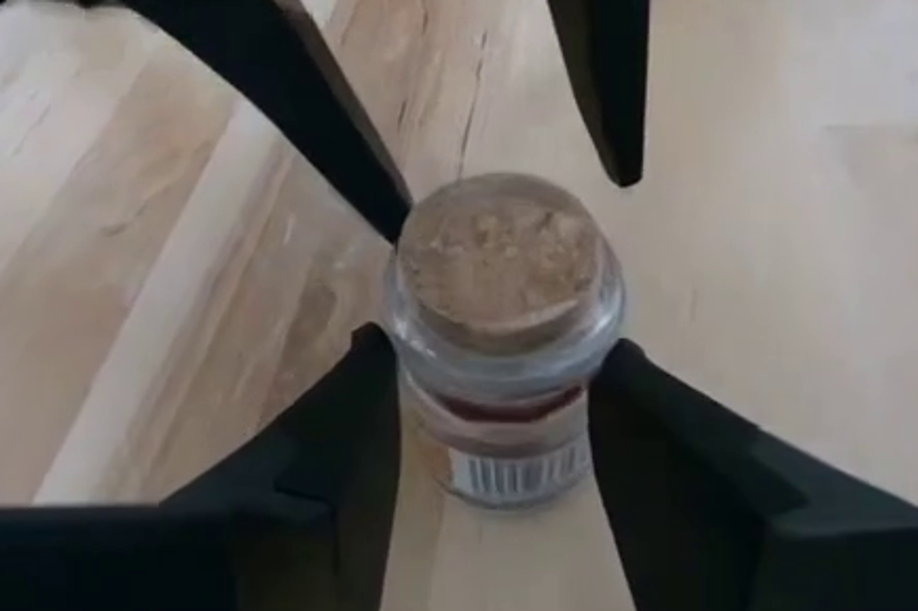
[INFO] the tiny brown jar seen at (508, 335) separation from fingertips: 1.8 cm
